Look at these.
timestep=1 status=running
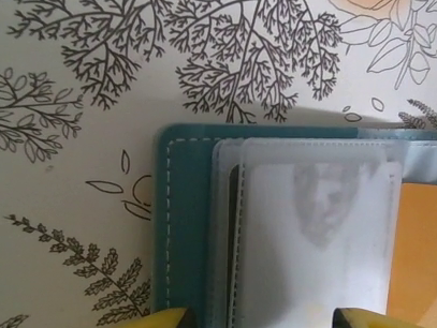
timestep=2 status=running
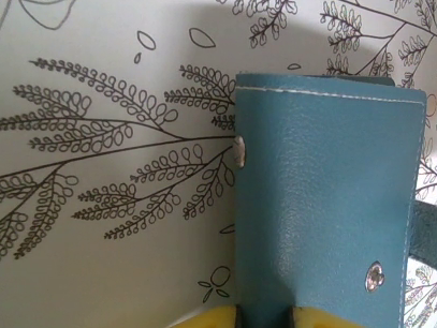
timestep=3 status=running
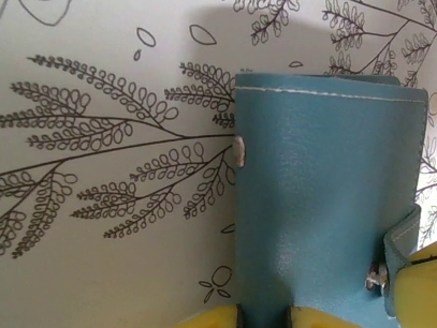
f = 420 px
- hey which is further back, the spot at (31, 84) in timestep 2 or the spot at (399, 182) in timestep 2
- the spot at (399, 182) in timestep 2
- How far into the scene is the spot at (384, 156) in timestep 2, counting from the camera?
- around 10.6 centimeters
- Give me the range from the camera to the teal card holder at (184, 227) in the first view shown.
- around 9.7 centimeters
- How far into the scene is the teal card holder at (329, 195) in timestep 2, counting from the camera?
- around 9.1 centimeters
